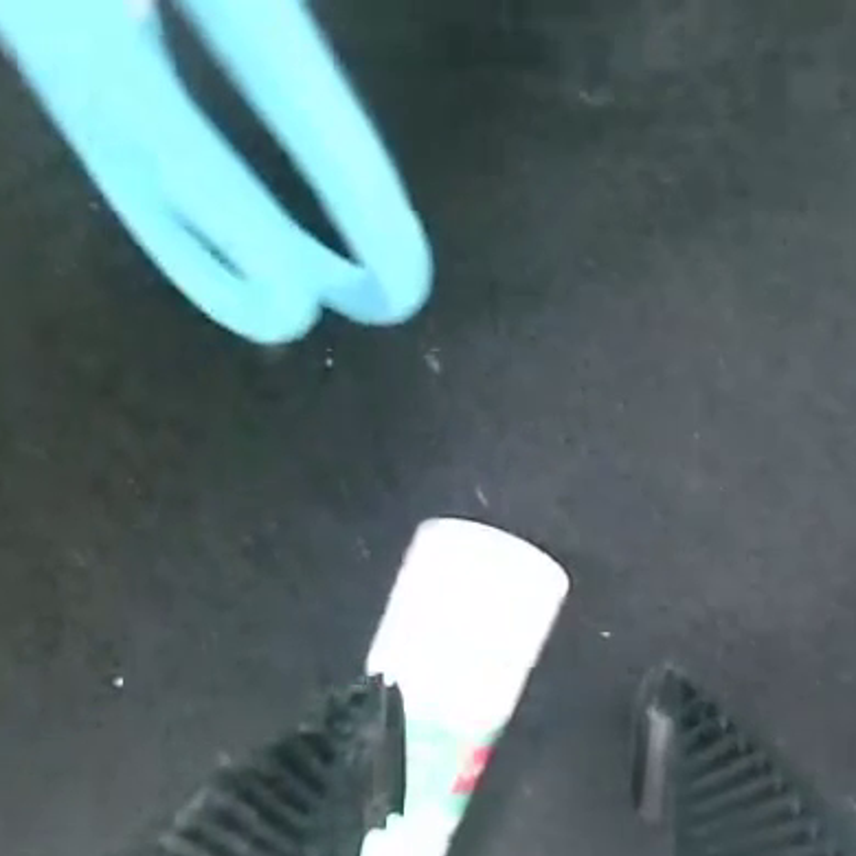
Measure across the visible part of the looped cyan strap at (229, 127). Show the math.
Actual size ~ 3.4 cm
Edge pixels: (115, 211), (333, 51)
Size in the image = sqrt((333 - 115)**2 + (211 - 51)**2) = 270 px
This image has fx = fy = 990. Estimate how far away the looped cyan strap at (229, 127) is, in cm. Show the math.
Distance = focal length * actual size / size in the image = 990 * 3.4 / 270 = 12.5 cm
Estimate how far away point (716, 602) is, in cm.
15.0
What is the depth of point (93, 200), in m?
0.126
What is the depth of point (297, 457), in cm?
14.0
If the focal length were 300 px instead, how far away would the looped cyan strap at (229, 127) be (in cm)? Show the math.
Distance = focal length * actual size / size in the image = 300 * 3.4 / 270 = 3.8 cm
